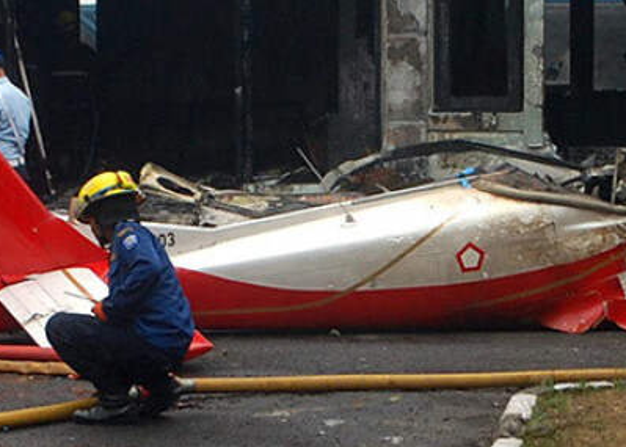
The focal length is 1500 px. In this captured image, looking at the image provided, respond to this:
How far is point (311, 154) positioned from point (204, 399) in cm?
1148

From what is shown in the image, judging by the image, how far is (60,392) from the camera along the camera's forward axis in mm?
8008

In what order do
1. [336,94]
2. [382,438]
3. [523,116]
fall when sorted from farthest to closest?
[336,94], [523,116], [382,438]

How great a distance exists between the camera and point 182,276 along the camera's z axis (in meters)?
9.81

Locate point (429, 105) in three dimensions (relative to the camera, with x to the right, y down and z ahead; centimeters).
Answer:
(121, -123, 1587)

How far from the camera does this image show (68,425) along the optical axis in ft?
23.5

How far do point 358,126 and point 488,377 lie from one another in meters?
9.19

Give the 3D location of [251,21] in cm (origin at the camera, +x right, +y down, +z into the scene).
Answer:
(-68, -226, 1684)

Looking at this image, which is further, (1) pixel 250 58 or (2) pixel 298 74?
(2) pixel 298 74

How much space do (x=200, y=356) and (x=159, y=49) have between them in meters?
13.3

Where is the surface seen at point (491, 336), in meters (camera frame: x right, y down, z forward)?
(1.22, 0.77, 10.32)

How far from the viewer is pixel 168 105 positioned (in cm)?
2154

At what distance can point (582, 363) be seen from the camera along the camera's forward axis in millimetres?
8947

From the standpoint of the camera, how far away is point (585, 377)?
8043 mm

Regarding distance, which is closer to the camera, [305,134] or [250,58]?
[250,58]

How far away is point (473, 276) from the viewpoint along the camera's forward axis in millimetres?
10217

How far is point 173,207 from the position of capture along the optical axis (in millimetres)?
12246

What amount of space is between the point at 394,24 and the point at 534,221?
595 centimetres

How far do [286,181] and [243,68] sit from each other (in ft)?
4.55

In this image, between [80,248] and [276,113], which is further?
[276,113]

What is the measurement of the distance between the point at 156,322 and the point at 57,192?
1122 cm

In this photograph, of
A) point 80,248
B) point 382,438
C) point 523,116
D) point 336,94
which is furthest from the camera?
point 336,94

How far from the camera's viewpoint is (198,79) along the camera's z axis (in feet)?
71.0
